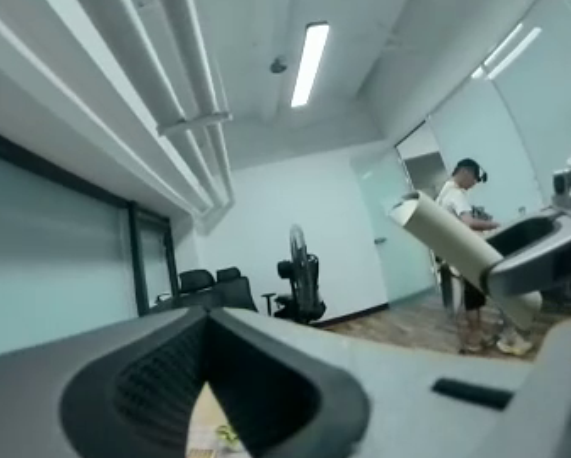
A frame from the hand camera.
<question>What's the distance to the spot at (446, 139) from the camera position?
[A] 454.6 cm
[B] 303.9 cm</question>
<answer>[B] 303.9 cm</answer>
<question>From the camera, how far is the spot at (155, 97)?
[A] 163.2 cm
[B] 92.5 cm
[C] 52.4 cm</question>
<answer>[B] 92.5 cm</answer>
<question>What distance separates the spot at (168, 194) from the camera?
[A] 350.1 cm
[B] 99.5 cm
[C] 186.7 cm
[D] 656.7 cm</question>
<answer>[C] 186.7 cm</answer>
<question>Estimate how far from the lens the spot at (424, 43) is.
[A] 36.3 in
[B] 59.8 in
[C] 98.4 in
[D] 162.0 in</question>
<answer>[C] 98.4 in</answer>
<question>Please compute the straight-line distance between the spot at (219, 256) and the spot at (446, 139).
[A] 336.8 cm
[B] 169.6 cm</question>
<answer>[A] 336.8 cm</answer>
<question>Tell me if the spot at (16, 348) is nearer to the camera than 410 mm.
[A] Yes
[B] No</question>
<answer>[B] No</answer>
